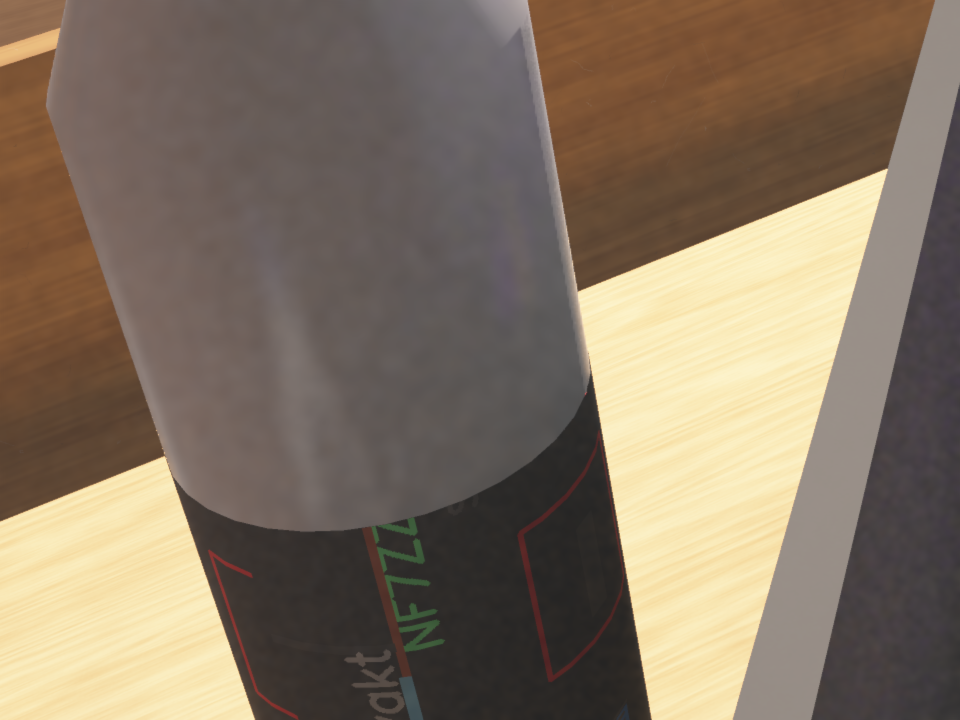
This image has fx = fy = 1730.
**Question:** Tell me if point column 589, row 674 is beyond 20 centimetres from the camera. Reply YES or NO.
**Answer:** YES

**Question:** Tell me if point column 310, row 581 is beyond 20 centimetres from the camera. Reply YES or NO.
**Answer:** YES

**Question:** Tell me if point column 640, row 568 is beyond 100 centimetres from the camera. Reply YES or NO.
**Answer:** NO

**Question:** Tell me if point column 524, row 571 is beyond 59 centimetres from the camera. Reply YES or NO.
**Answer:** NO

**Question:** Tell me if point column 924, row 543 is beyond 60 centimetres from the camera. Reply YES or NO.
**Answer:** NO

**Question:** Tell me if point column 240, row 442 is beyond 50 centimetres from the camera. Reply YES or NO.
**Answer:** NO

**Question:** what depth is point column 919, row 124 at
A rough figure will do. Reply in plain English.
**Answer:** I'd say 38 centimetres.

